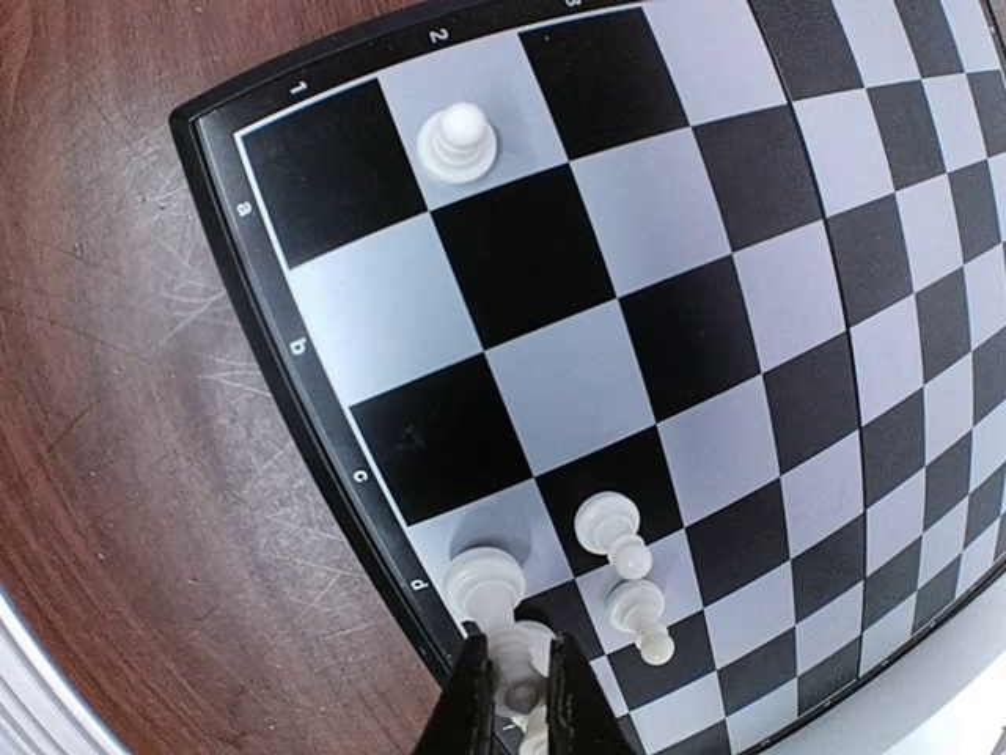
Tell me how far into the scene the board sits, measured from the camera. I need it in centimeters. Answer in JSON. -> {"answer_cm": 11.9}
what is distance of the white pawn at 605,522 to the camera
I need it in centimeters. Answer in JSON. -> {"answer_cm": 11.8}
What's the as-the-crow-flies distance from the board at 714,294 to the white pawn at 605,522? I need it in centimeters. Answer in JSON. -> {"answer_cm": 5.9}
